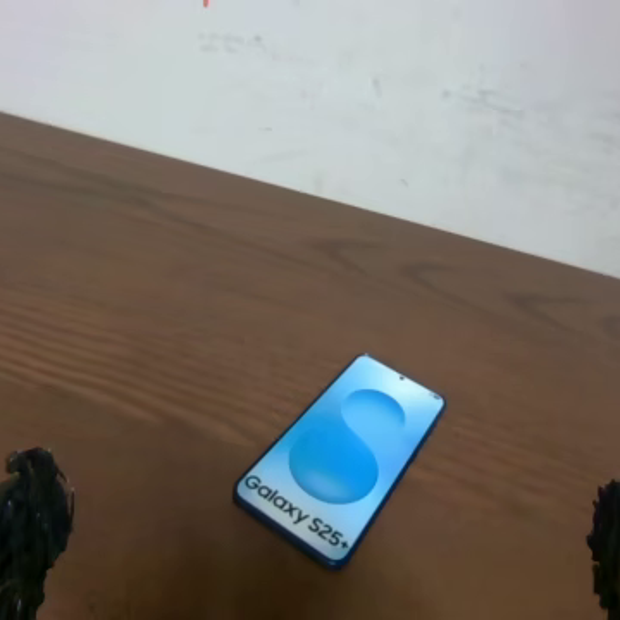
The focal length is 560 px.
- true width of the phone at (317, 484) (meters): 0.072
